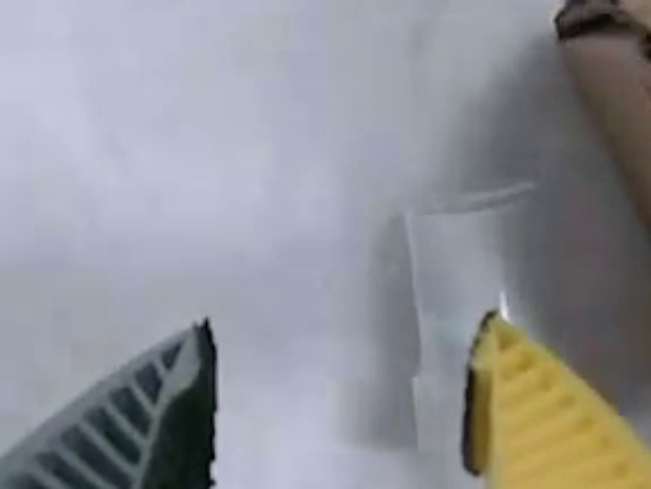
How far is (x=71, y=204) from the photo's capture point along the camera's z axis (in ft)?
0.492

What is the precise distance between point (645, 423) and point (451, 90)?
5.6cm

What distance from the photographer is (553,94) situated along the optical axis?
0.145 metres

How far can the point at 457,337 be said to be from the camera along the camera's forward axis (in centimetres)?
15.2

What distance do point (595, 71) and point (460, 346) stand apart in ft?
0.145

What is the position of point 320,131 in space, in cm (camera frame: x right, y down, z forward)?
(-0.1, -1.6, 14.7)

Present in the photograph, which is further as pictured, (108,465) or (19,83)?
(19,83)

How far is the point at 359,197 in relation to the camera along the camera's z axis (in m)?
0.149

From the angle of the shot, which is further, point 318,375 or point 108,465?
point 318,375

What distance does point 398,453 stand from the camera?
0.511 feet

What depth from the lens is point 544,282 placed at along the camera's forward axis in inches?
5.91

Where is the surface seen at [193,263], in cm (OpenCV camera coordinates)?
(-2.0, 0.3, 15.1)

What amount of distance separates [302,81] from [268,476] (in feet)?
0.196

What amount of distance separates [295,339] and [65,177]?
0.136 feet

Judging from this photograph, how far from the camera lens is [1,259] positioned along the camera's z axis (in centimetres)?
15.2

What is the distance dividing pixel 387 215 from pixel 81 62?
1.95 inches

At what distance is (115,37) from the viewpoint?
0.146m

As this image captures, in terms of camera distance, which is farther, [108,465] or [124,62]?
[124,62]

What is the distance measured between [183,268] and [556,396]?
59mm

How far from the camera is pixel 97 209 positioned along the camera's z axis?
0.492 feet

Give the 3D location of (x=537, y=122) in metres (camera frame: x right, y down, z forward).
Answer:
(0.030, -0.017, 0.146)
